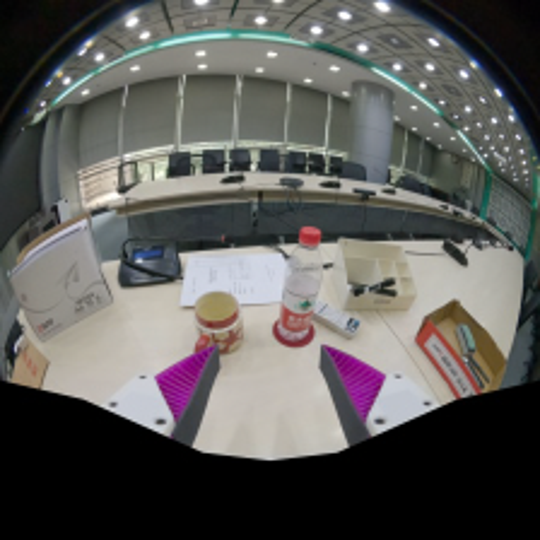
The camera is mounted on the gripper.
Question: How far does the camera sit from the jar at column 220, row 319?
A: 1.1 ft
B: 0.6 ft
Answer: A

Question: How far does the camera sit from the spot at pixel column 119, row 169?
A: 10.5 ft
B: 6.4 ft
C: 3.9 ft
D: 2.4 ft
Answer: A

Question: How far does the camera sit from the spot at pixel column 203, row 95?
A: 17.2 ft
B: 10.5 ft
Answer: B

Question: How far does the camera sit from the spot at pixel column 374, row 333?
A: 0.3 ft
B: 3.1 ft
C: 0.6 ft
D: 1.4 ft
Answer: D

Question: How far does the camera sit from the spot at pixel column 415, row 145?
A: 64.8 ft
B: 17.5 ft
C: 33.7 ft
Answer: B

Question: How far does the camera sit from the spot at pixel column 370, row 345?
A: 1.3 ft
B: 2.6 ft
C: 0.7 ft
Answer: A

